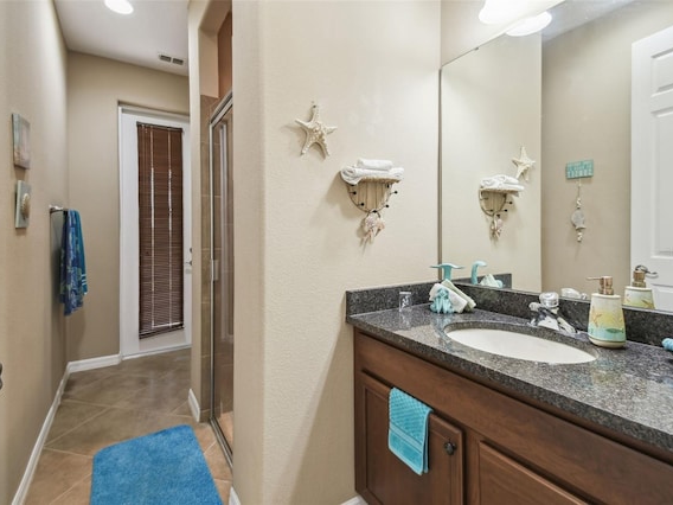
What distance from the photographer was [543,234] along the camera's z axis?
147 cm

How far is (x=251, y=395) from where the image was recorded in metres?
1.38

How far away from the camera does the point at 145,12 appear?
2553mm

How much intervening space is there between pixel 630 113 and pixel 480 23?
0.81m

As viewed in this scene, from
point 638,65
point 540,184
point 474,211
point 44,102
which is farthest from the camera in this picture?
point 44,102

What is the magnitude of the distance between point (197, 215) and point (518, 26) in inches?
82.1

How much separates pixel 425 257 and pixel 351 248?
459mm

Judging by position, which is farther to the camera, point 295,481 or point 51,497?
point 51,497

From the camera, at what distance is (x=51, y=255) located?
2.40m

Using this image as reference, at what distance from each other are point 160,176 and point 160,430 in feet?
8.38

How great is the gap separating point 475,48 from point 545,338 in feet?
4.42

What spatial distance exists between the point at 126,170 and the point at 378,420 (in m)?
3.48

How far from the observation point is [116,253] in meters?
3.43

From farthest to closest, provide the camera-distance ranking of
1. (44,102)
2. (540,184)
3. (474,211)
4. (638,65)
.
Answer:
(44,102)
(474,211)
(540,184)
(638,65)

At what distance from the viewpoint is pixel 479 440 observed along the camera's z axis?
0.99 m

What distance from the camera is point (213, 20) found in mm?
2240

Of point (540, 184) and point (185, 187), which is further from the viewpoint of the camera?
point (185, 187)

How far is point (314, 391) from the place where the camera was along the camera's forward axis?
1.39 metres

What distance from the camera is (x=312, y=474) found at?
1.39 meters

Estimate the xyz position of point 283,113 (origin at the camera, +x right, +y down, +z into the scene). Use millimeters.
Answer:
(-200, -526, 1295)

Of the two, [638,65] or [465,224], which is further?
[465,224]

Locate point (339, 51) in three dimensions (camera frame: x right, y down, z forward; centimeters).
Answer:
(1, -83, 143)

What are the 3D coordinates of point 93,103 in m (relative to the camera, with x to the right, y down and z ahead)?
(-2.32, -1.42, 3.22)
